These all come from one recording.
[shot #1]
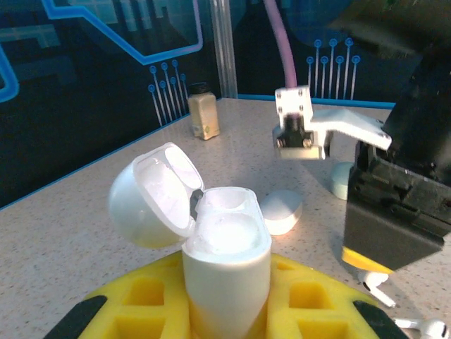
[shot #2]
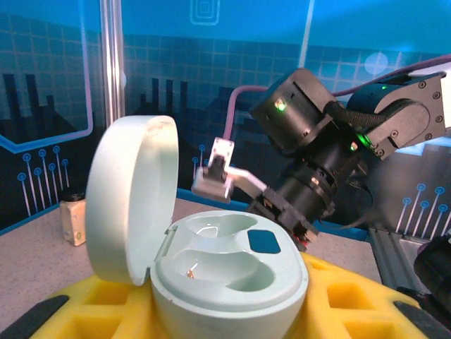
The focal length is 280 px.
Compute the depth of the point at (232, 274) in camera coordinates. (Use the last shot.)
Around 6.6 centimetres.
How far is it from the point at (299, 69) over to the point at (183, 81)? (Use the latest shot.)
Straight line: 51.3 centimetres.
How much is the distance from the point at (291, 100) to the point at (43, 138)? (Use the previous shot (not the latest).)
Looks like 47.4 centimetres.
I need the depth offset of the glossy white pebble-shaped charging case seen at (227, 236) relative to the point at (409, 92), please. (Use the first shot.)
-9.8 centimetres, approximately.
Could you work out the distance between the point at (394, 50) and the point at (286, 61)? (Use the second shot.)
21.8 centimetres or so.
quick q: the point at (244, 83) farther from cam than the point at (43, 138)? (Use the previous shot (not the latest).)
Yes
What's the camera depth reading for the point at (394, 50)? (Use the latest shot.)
About 55.8 centimetres.
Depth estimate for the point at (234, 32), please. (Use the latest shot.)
It's 64.5 centimetres away.
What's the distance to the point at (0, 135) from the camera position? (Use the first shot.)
Its depth is about 43.0 centimetres.
